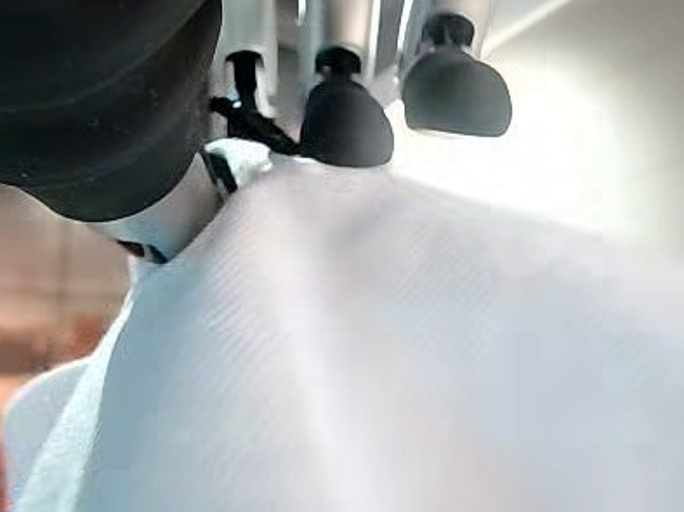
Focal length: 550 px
Operator: Need depth of point (223, 143) from the camera.
Robot: 11.5 centimeters from the camera.
Operator: Does point (302, 151) lie farther from the camera than point (582, 497)?
Robot: Yes
Operator: camera to point (511, 216) distance pls
Robot: Roughly 11.9 centimeters from the viewpoint.
Operator: So how far away from us is point (394, 457) in this picture?
Robot: It's about 8.8 centimeters away.
